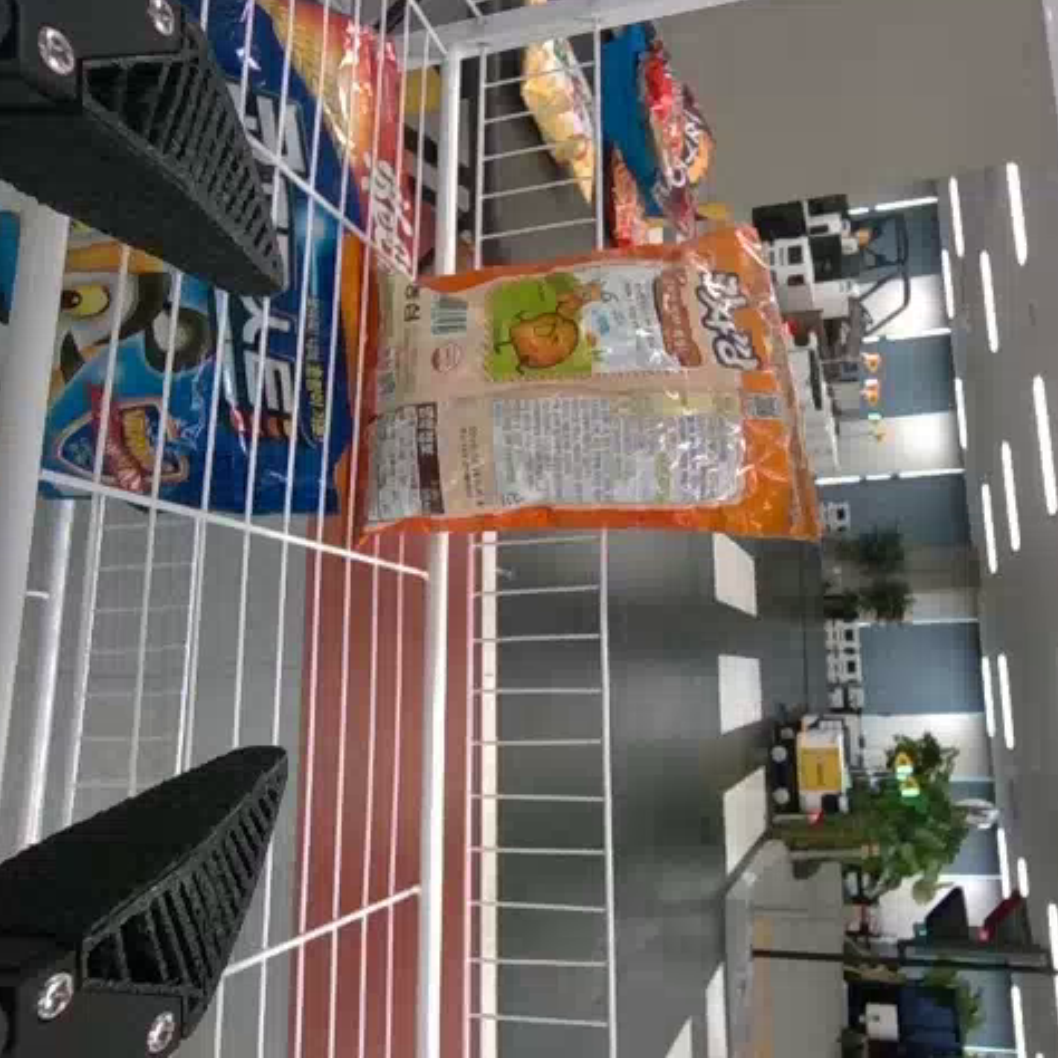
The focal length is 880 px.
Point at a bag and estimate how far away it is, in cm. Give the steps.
Location: (594, 387)
Edge pixels: (372, 376), (790, 380)
Size in pixels = √((790 - 372)² + (380 - 376)²) = 418 px
Actual size ≈ 20.3 cm
Distance = focal length × actual size / size in pixels = 880 × 20.3 / 418 = 42.7 cm
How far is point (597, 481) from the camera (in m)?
0.41
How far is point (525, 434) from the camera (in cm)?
40.2
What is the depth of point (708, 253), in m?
0.45
